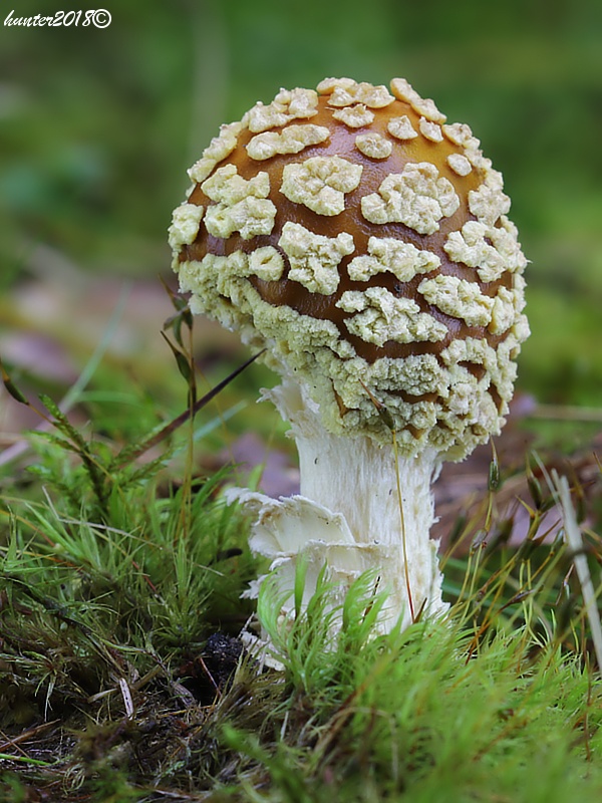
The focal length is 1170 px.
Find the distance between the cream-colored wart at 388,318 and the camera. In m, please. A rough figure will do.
0.18 m
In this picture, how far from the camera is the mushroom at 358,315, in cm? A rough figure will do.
18 cm
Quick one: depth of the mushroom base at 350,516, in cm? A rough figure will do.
20 cm
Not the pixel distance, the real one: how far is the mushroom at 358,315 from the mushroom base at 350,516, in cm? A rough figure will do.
4 cm
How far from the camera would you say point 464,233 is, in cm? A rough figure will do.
18 cm
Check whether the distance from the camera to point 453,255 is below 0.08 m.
no
